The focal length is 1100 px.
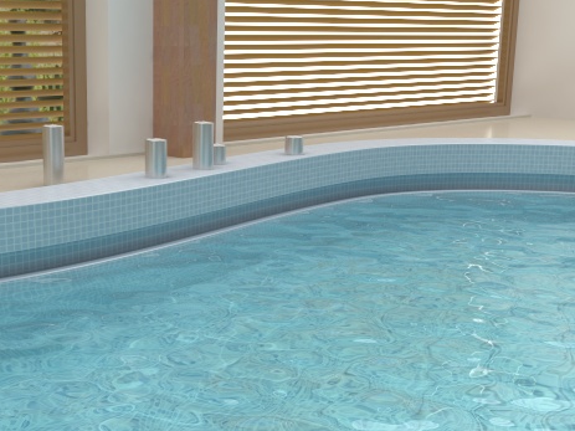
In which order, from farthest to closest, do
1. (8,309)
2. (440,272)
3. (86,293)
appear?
(440,272) → (86,293) → (8,309)

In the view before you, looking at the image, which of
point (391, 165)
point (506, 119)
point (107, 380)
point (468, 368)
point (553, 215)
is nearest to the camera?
point (107, 380)

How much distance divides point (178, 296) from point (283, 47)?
4677 mm

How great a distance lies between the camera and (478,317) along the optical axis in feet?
14.7

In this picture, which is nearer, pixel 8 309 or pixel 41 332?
pixel 41 332

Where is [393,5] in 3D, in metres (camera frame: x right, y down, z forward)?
(0.92, -1.84, 10.01)

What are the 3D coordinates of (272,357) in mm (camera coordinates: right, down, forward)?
(-52, 498, 3853)

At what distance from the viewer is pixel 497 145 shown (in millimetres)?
7844

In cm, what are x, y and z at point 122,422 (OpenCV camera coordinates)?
(-48, 61, 316)

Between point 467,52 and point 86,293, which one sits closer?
point 86,293

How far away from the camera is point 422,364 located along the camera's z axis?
383 cm

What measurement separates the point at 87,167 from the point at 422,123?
13.9ft

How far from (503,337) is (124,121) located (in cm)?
370

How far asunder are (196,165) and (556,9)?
19.2 feet

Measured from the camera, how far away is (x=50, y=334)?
13.2ft

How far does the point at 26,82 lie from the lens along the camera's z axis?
716cm

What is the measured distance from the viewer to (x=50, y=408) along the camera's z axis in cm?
326

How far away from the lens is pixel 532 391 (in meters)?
3.58

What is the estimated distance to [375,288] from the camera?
4912 millimetres

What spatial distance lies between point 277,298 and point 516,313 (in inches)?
38.8

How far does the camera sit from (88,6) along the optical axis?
7110mm

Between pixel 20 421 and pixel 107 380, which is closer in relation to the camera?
pixel 20 421

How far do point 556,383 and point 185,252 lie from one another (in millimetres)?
2372
